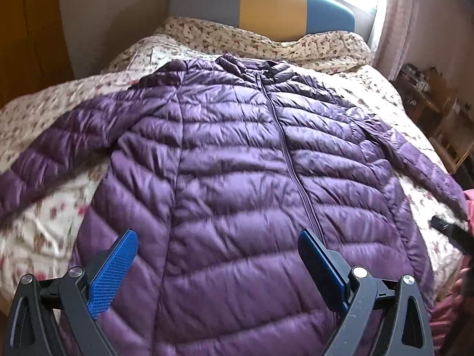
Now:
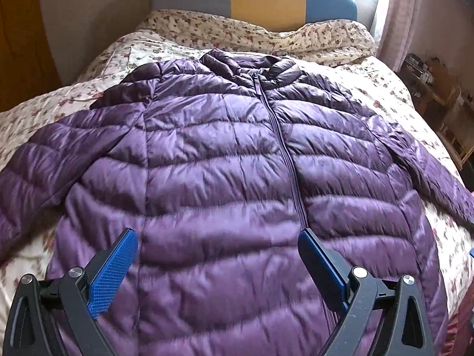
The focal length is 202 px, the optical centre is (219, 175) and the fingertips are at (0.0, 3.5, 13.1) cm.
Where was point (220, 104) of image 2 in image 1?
[231, 91]
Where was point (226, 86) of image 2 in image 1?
[235, 80]
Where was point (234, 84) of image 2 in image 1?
[241, 79]
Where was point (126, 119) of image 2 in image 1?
[164, 94]
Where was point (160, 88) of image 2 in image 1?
[187, 78]
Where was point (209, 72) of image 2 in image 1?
[223, 70]
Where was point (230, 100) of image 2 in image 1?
[238, 89]
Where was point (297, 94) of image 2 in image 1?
[289, 88]
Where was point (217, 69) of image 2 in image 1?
[229, 68]
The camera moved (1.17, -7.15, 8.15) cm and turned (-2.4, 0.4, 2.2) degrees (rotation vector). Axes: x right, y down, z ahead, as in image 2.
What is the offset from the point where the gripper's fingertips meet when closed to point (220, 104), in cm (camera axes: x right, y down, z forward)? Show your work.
In image 1: (231, 91)
Lens distortion: too large to triangulate
Depth by eye: about 24.4 cm
Right of the camera: about 0.2 cm
Down from the camera: about -9.0 cm
From the fingertips = (right, down, depth) - fingertips = (0.2, -9.0, 24.4) - (0.0, 3.5, 13.1) = (0.2, -12.5, 11.3) cm
Between the fingers? no
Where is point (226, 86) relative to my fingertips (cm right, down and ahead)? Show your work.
In image 1: (235, 80)
Lens distortion: too large to triangulate
Depth by eye: about 27.2 cm
Right of the camera: about 1.0 cm
Down from the camera: about -12.9 cm
From the fingertips = (right, down, depth) - fingertips = (1.0, -12.9, 27.2) - (0.0, 3.5, 13.1) = (1.0, -16.4, 14.1) cm
Between the fingers? no
